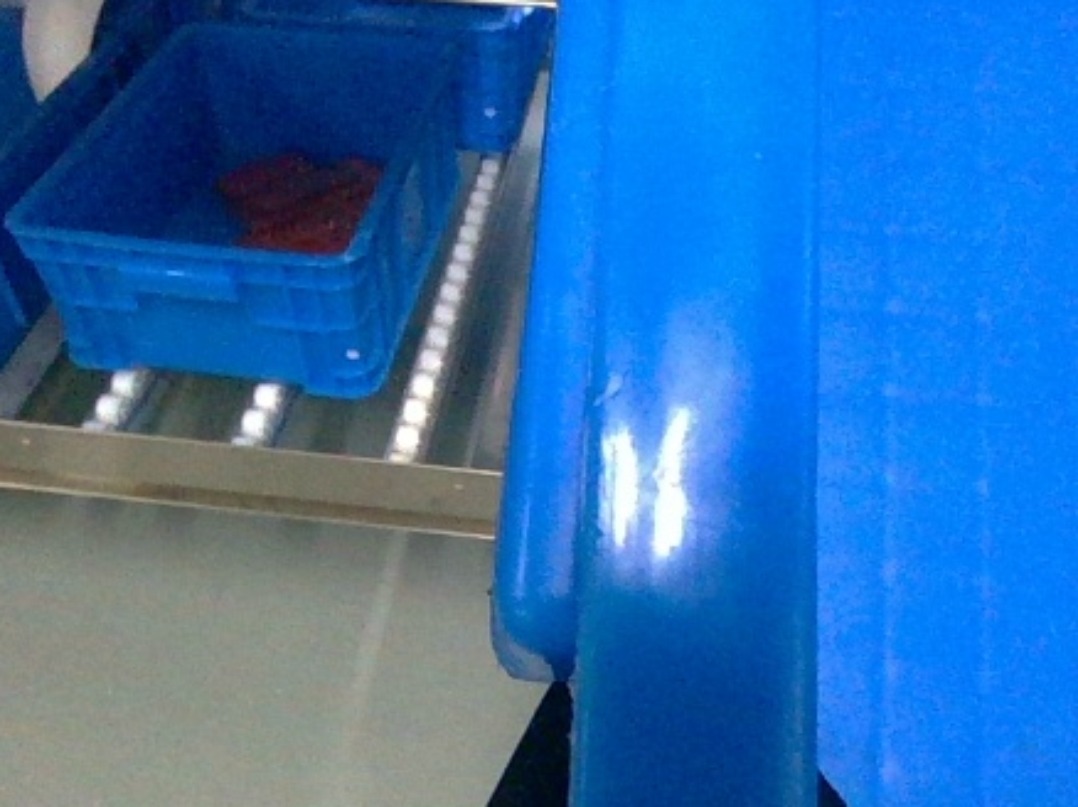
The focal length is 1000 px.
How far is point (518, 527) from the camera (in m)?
0.076
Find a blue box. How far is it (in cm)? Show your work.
Position in the image: (299, 321)
Edges: (45, 177), (446, 225)
Size in the image = sqrt((446 - 45)^2 + (225 - 177)^2) = 404 px
True size: about 37.6 cm
Depth = focal length * true size / size in the image = 1000 * 37.6 / 404 = 93.1 cm
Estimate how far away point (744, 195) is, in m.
0.070
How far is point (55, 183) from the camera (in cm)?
87.9
